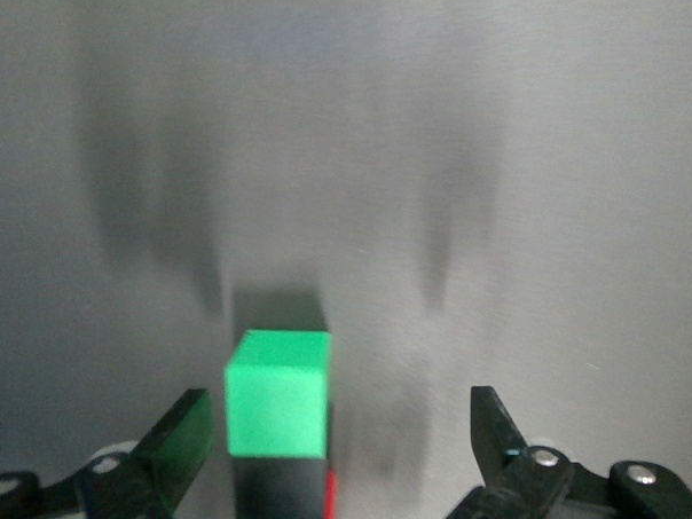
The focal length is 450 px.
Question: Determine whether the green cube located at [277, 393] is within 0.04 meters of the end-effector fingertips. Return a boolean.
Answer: True

